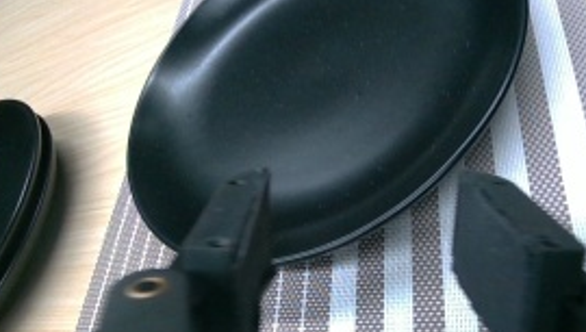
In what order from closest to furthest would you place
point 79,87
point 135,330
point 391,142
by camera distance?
1. point 135,330
2. point 391,142
3. point 79,87

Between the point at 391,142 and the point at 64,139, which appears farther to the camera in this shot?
the point at 64,139

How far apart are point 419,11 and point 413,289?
0.449 feet

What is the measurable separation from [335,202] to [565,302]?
5.15 inches

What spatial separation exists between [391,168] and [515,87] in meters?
0.06

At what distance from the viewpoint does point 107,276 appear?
0.865ft

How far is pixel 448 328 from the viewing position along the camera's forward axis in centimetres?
15.9

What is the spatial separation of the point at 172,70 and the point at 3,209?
156mm

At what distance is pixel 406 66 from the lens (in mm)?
220

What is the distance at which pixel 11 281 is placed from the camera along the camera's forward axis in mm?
274

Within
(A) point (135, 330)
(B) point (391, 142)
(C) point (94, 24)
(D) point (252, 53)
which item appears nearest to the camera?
(A) point (135, 330)

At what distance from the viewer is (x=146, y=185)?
0.24 m

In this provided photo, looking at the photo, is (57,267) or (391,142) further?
(57,267)

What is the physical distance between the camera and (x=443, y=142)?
0.18 metres

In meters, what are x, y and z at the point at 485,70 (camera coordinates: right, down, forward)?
(0.077, -0.038, 0.184)

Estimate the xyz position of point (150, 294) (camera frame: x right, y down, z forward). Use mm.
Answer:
(-20, 19, 69)

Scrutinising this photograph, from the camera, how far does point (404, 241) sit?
7.21 inches

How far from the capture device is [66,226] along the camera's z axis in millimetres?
309

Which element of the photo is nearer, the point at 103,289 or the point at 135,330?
the point at 135,330

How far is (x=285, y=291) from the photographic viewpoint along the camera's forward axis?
0.658 ft

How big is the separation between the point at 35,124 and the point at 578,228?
0.32 m

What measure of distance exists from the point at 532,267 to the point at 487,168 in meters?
0.12

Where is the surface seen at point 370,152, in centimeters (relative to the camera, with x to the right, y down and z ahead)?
(3.4, -0.6, 20.7)
